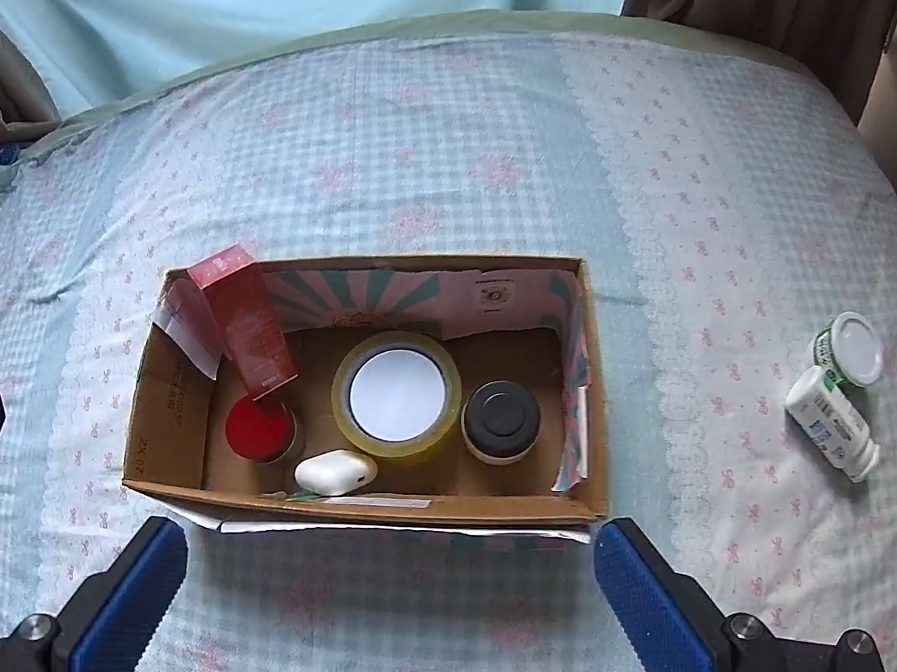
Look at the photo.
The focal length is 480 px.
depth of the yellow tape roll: 34.1 cm
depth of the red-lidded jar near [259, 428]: 35.0 cm
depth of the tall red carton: 31.3 cm
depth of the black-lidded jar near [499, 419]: 31.3 cm
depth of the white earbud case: 32.3 cm
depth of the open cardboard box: 26.1 cm
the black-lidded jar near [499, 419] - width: 5.3 cm
